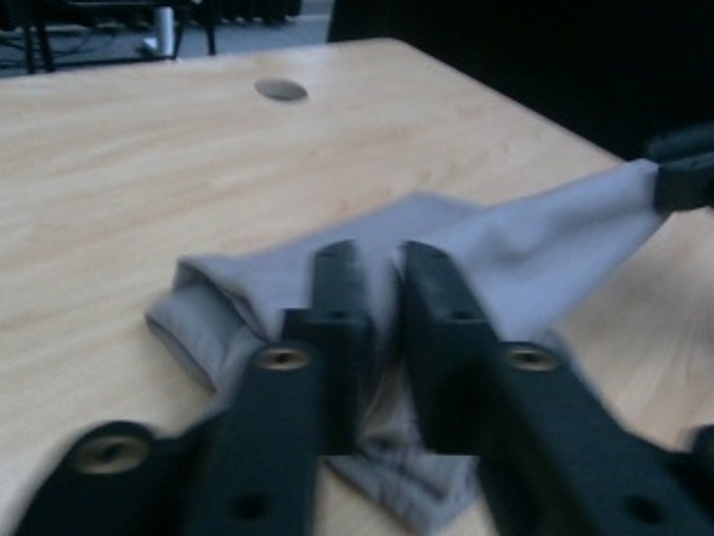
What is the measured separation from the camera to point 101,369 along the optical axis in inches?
8.16

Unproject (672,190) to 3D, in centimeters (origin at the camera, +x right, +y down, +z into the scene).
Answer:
(13.7, -3.4, 21.6)

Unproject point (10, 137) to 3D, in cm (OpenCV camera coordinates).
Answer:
(-23.4, -8.8, 31.2)

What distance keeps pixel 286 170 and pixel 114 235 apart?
0.434ft

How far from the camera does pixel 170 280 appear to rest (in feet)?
0.832

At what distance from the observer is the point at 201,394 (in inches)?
8.25

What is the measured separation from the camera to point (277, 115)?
41.5 cm

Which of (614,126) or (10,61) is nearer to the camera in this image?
(614,126)

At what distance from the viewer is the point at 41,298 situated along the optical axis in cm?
22.6

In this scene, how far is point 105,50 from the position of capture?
5.841ft

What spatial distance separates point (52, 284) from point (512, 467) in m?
0.243

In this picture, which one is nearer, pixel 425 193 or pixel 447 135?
pixel 425 193

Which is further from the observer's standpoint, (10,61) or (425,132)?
(10,61)

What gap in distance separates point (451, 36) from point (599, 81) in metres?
0.240

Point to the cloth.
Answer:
(505, 264)

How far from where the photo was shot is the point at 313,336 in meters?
0.078

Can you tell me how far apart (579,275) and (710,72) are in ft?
1.856

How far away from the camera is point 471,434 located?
0.254 ft
